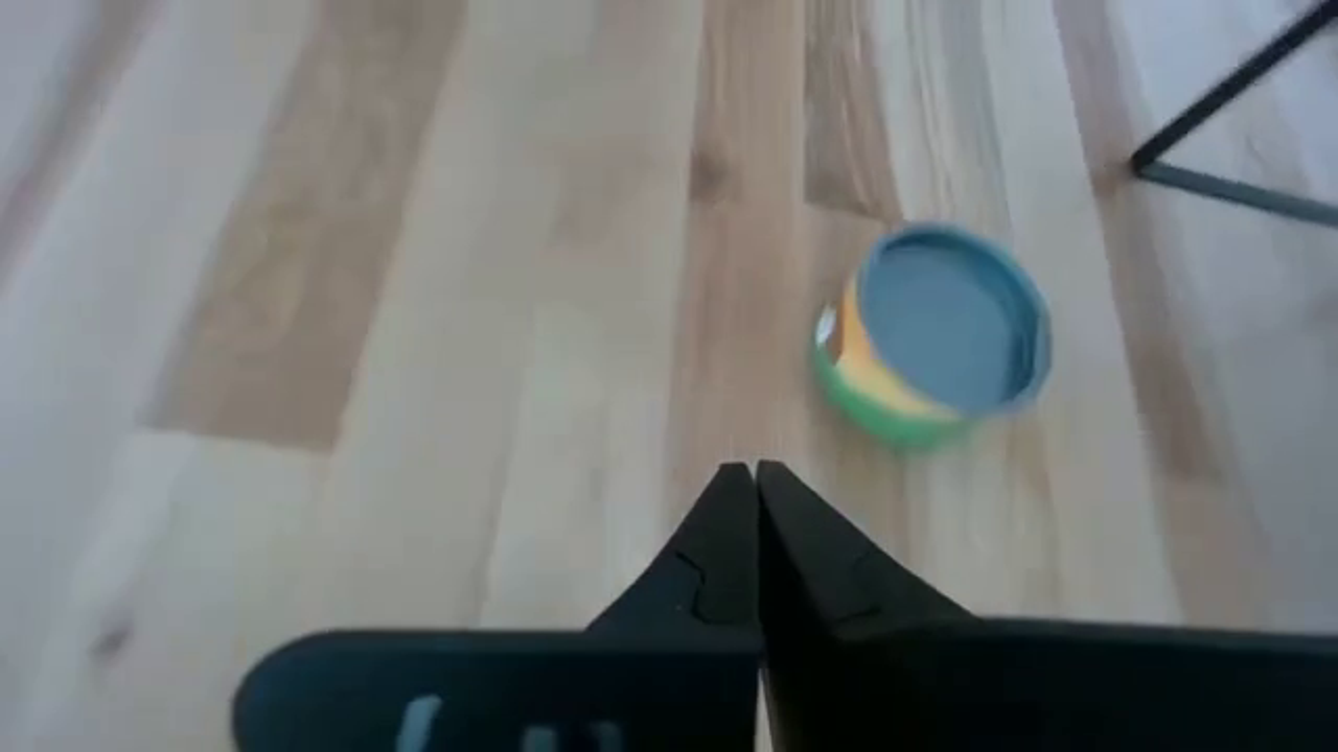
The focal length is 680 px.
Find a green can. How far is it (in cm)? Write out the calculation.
Location: (931, 343)
Opposite edges: (867, 429), (1009, 256)
Size in the image = sqrt((1009 - 867)^2 + (429 - 256)^2) = 224 px
Physical size ≈ 6.9 cm
Depth = focal length * physical size / size in the image = 680 * 6.9 / 224 = 20.9 cm
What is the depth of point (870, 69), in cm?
27.3
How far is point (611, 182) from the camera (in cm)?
22.1
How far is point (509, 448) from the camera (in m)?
0.181
